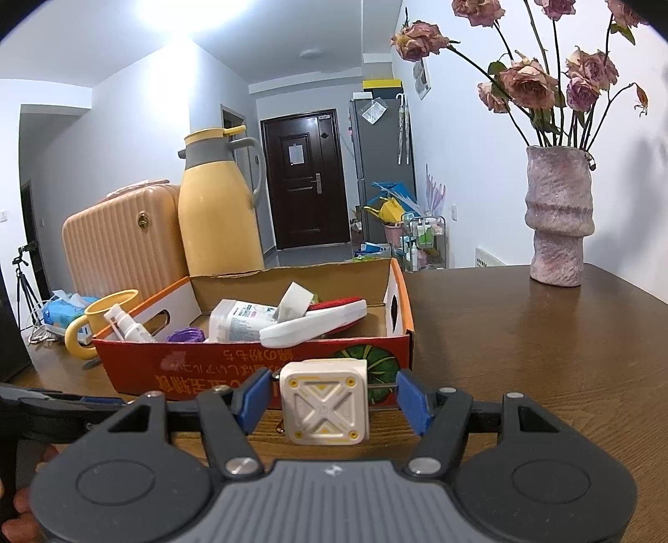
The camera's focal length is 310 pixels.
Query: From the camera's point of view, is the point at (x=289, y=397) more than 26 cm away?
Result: nope
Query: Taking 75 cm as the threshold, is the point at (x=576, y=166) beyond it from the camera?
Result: nope
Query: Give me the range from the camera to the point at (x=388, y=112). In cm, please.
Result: 252.5
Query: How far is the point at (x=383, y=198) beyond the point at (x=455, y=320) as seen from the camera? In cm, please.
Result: 223.2
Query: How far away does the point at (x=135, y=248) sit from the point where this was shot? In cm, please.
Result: 47.1
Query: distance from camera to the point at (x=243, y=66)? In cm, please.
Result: 297.9
